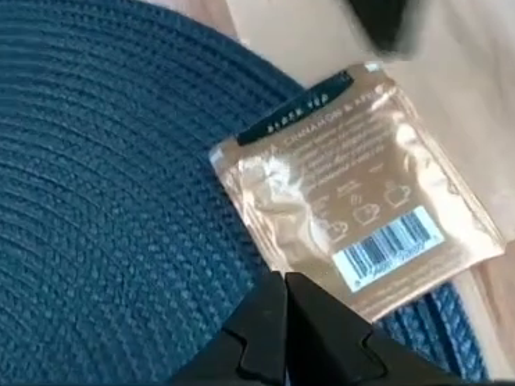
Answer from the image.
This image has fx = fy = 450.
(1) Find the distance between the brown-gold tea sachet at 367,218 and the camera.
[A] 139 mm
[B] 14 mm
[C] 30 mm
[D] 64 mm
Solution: A
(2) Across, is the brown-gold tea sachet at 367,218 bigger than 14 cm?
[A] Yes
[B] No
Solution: B
